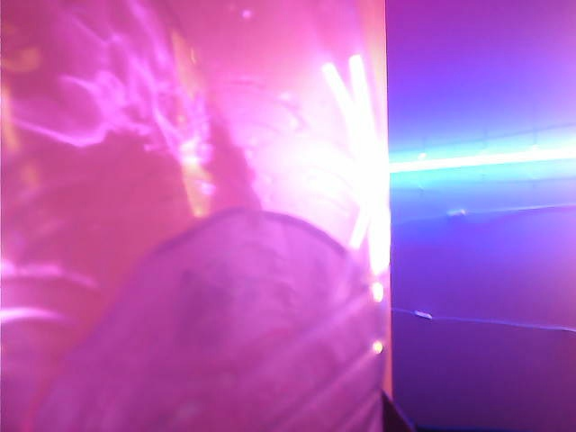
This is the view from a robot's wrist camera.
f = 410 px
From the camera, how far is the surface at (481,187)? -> 159 centimeters
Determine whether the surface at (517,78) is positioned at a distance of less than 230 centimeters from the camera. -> yes
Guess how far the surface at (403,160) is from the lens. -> 174 centimeters
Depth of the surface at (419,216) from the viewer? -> 170 centimeters
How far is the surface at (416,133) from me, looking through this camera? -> 172 centimeters
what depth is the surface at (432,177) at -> 168 centimeters
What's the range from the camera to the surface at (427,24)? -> 172 centimeters
